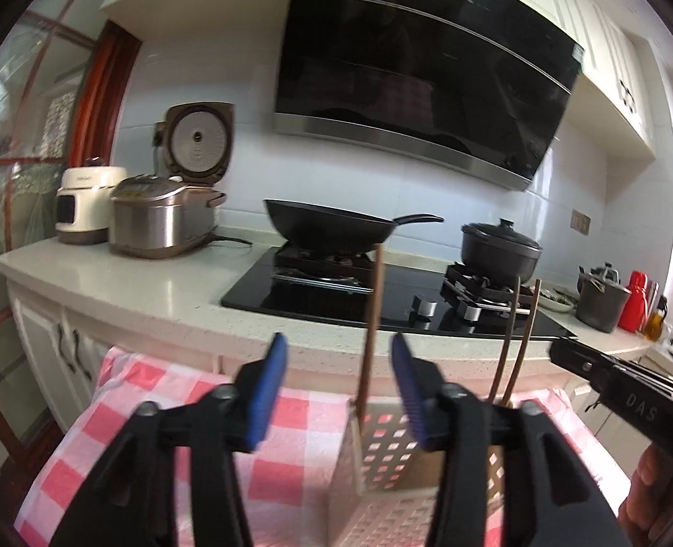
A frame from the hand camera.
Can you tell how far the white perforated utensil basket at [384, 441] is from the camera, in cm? 18.9cm
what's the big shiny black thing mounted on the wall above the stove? it's a range hood.
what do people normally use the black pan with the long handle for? frying or stir-frying food
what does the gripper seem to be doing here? it looks like it's reaching toward the sticks in the white holed basket, maybe to pick one up or put one in.
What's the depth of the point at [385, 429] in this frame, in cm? 18.5cm
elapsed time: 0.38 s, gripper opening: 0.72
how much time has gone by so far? 0.38 s have gone by.
